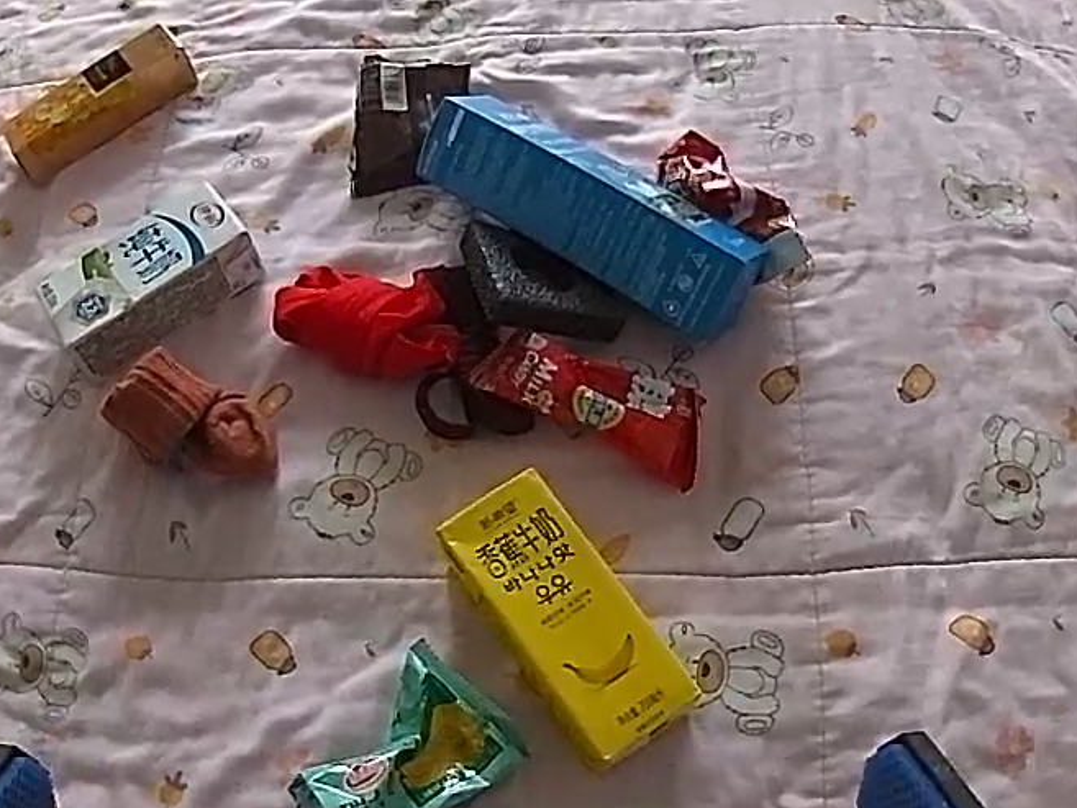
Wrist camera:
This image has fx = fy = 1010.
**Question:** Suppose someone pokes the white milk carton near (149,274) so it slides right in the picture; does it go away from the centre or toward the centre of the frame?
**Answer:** toward the centre

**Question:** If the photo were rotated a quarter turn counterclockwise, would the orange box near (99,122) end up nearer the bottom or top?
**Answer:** bottom

